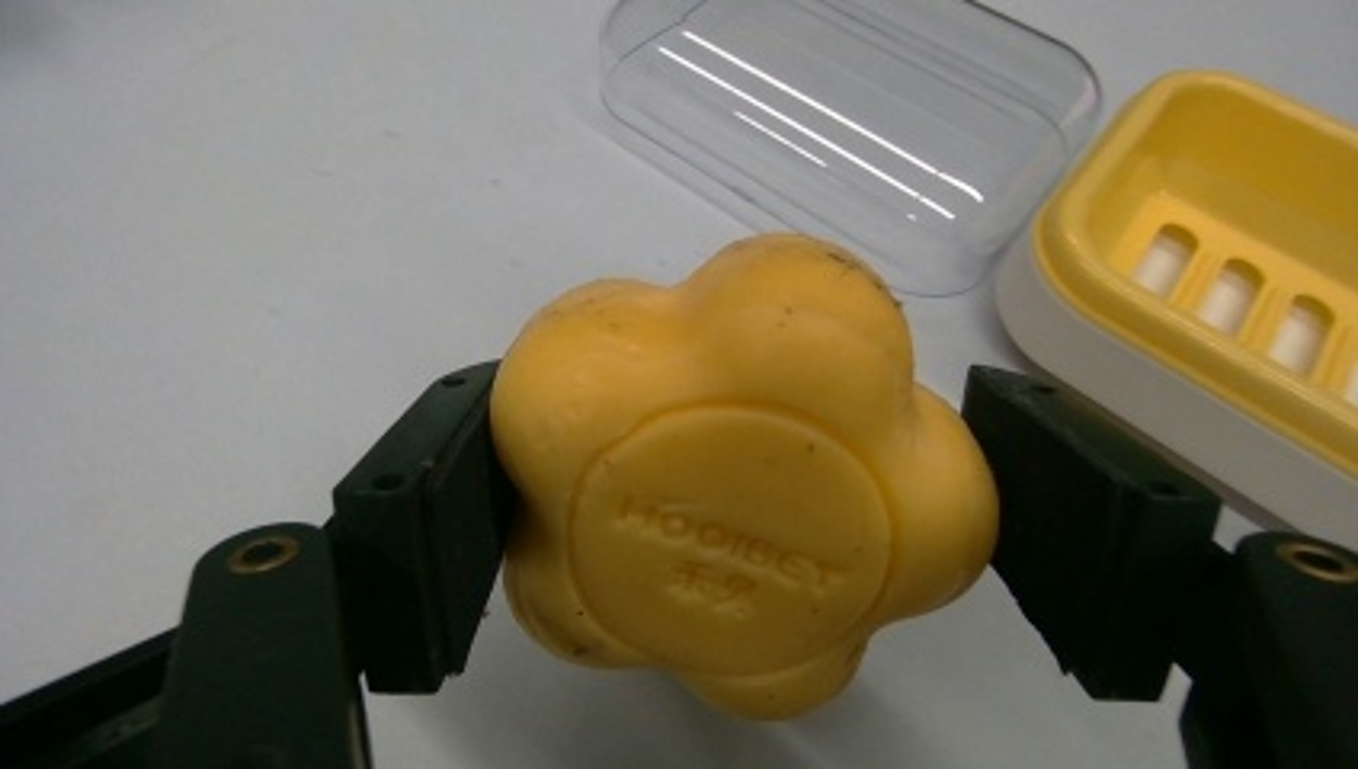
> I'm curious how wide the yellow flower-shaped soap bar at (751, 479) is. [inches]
2.2 inches
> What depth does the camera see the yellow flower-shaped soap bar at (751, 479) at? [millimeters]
71 millimeters
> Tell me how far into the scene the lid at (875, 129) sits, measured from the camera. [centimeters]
21.1 centimeters
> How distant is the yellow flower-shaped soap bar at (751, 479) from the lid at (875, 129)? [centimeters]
17.3 centimeters
